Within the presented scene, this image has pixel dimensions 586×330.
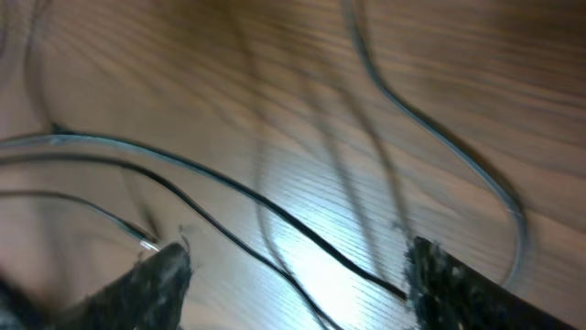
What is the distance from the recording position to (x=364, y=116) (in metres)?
0.210

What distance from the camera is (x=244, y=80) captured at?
0.248 metres

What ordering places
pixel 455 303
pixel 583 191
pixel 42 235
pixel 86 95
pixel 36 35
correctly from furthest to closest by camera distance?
pixel 42 235 > pixel 36 35 > pixel 86 95 > pixel 583 191 > pixel 455 303

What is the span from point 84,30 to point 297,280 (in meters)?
0.349

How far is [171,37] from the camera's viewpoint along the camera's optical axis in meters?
0.276

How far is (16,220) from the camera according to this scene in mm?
451

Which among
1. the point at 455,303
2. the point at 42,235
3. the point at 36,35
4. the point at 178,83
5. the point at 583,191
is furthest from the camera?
the point at 42,235

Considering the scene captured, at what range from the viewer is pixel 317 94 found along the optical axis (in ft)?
0.731

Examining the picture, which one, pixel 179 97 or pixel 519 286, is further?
pixel 179 97

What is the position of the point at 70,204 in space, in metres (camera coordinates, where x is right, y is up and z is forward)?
(-0.285, -0.054, 0.382)

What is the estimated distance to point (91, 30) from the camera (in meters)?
0.323

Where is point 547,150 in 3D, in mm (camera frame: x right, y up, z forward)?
(148, 7, 169)

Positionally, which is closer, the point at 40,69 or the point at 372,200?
the point at 372,200

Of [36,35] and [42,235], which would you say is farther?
[42,235]

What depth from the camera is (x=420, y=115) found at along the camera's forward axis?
195mm

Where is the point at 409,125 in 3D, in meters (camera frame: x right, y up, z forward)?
(0.080, 0.026, 0.198)

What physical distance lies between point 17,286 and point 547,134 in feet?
2.285

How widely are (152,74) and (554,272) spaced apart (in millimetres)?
350

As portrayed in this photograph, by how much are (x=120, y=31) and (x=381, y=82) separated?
270mm

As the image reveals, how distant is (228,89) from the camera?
25.6cm

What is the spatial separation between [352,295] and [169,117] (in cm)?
22.9

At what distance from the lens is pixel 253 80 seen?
0.802 ft
